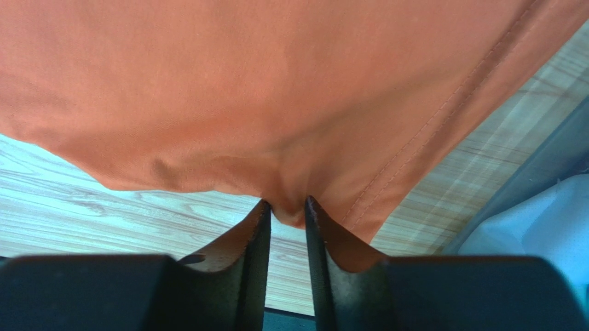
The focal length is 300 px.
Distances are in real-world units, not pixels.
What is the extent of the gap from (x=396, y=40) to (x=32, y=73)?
0.457 feet

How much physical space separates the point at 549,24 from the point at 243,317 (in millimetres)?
137

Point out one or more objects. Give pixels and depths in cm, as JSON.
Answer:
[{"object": "hem", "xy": [404, 178], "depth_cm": 13.8}]

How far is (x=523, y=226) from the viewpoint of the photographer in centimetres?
14.3

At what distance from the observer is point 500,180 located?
0.472 ft

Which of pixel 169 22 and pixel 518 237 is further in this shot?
pixel 518 237

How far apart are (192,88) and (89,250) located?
123mm

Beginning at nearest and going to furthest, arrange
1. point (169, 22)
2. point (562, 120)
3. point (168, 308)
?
point (168, 308)
point (169, 22)
point (562, 120)

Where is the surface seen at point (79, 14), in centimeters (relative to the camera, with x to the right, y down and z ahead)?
(-7.4, -5.3, 10.2)

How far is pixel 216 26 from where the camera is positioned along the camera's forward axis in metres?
0.105

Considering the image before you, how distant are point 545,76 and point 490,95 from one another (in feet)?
0.075

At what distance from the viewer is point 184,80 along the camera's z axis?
4.57 inches

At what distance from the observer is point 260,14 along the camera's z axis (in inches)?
4.05

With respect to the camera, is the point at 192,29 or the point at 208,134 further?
the point at 208,134

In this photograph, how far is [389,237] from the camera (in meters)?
0.166

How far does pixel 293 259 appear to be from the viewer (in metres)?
0.175

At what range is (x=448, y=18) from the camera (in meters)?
0.103

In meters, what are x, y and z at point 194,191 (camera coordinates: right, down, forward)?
(-0.046, 0.013, 0.143)
